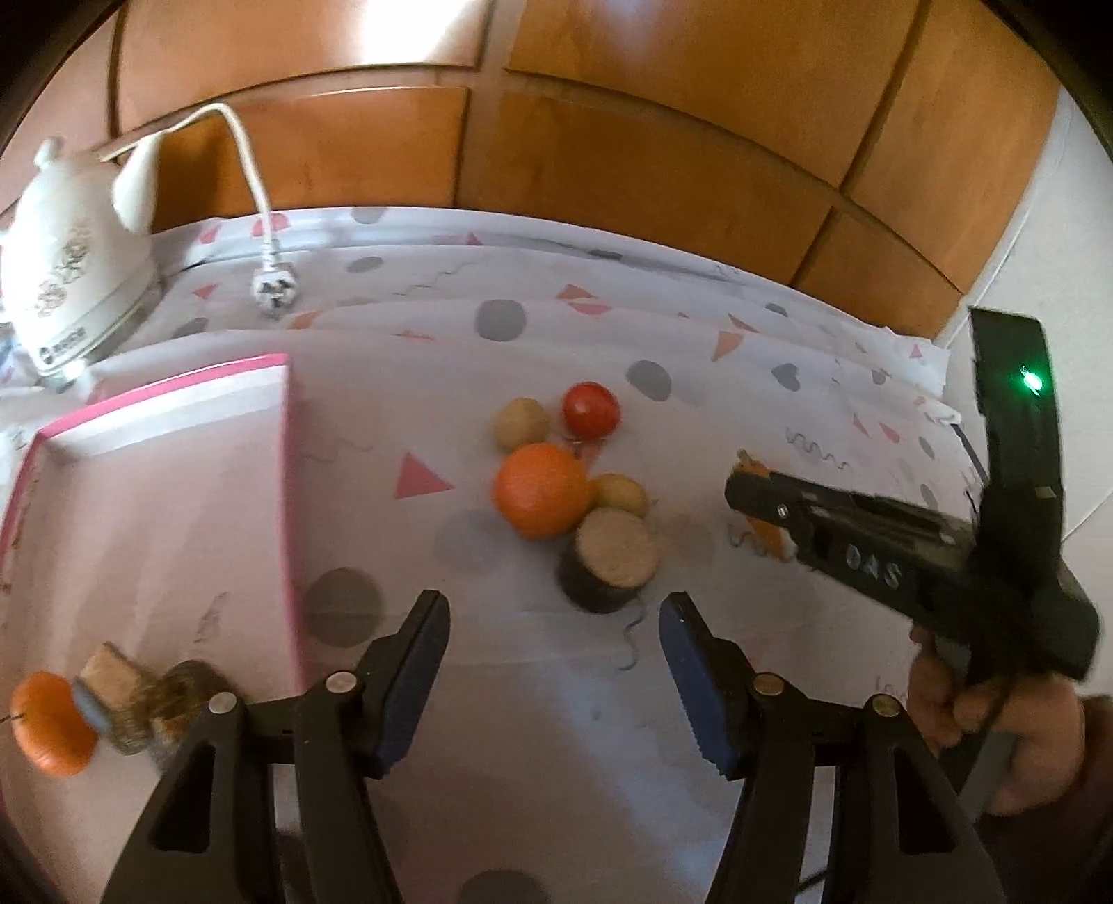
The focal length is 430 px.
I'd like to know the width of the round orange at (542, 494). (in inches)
1.4 inches
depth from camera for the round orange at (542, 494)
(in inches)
6.0 inches
